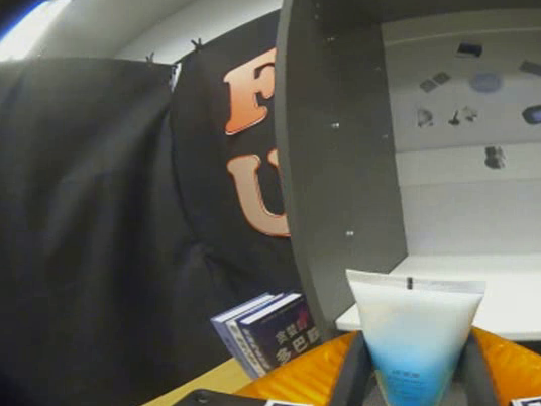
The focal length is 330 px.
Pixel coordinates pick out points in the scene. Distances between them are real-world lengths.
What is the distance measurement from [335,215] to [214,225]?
2.665ft

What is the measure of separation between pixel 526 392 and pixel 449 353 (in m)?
0.044

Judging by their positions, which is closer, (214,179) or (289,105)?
(289,105)

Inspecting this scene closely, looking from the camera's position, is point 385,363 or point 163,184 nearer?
point 385,363

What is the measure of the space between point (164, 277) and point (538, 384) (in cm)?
128.5

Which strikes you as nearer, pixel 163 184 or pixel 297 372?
pixel 297 372

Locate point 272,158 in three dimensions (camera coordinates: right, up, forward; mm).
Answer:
(0, 153, 985)

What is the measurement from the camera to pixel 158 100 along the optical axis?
4.203 feet

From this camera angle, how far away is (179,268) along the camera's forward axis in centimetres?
124.0

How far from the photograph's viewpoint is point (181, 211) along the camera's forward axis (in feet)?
4.257

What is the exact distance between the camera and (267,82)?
98.6 centimetres

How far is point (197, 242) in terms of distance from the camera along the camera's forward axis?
1262 millimetres

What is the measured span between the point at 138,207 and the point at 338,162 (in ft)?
3.215

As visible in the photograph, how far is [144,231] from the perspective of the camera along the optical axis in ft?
3.924

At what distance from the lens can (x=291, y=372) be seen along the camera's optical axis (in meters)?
0.114

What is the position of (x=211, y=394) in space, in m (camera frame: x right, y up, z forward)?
(-0.029, -0.071, 0.092)

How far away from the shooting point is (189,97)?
1.238 m

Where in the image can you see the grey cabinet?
(338, 168)
